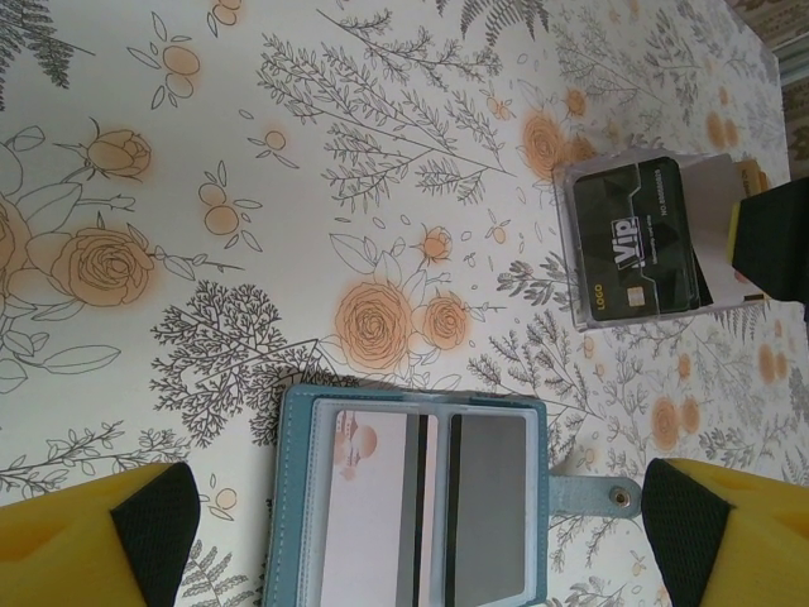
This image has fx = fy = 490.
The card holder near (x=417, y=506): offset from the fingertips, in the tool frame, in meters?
Shift 0.002m right, 0.097m down and 0.082m forward.
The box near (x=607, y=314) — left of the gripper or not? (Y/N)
N
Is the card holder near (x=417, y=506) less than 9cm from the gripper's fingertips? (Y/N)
N
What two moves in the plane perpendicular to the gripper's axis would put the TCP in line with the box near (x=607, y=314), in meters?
Go 0.120m right and 0.066m down.
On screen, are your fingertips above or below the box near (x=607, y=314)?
In the photo, the fingertips are below the box near (x=607, y=314).
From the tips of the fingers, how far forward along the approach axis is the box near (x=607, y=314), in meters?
0.201m from the fingertips.
